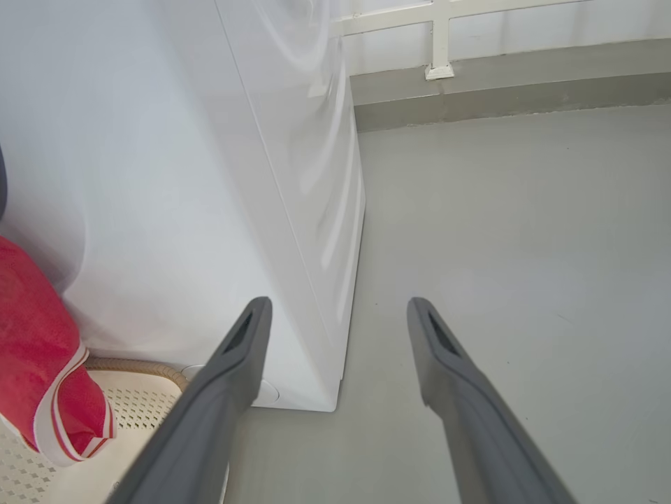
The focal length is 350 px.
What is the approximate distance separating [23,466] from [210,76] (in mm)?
478

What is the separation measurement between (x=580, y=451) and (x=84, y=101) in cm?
45.8

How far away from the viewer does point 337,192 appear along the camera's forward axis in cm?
40.2

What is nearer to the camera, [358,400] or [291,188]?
[291,188]

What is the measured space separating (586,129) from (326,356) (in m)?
0.696

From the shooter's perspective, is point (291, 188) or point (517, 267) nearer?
point (291, 188)

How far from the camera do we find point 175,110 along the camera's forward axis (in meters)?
0.144

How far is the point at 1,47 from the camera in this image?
0.481 feet

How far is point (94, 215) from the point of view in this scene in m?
0.197

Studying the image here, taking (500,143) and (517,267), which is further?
(500,143)

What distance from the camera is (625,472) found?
0.987 feet

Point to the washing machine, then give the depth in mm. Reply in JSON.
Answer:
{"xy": [161, 175], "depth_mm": 170}

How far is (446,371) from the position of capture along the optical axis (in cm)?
7.9

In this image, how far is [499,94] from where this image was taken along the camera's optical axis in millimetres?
748

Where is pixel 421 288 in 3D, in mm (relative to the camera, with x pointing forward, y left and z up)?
(490, -122, -51)

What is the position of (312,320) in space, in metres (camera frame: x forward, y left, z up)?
(0.296, 0.019, -0.059)

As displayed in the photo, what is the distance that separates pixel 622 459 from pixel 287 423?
32.8 centimetres

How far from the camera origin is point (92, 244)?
21.6 centimetres
